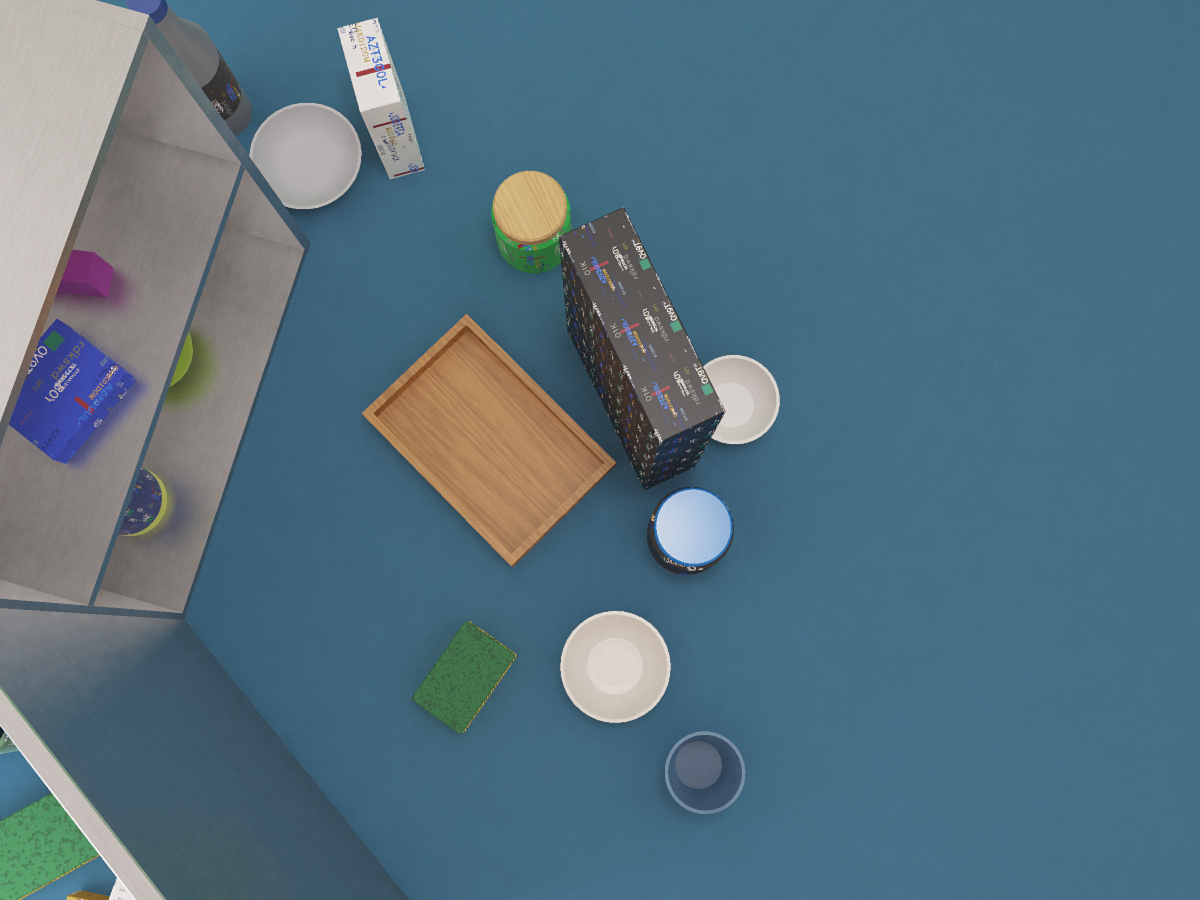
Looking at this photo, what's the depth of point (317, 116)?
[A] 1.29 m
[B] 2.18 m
A
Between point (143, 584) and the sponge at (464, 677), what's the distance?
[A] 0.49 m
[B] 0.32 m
B
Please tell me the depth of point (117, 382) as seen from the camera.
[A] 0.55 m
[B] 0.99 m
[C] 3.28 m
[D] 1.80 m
B
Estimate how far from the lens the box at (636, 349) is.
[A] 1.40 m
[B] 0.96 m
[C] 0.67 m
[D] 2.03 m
B
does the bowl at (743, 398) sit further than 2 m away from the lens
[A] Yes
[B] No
B
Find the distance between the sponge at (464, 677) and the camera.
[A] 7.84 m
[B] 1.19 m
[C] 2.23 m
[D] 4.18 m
B
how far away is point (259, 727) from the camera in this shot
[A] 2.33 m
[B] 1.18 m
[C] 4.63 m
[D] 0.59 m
B
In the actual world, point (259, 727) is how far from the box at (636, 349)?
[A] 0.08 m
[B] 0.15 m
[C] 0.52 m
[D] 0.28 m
C
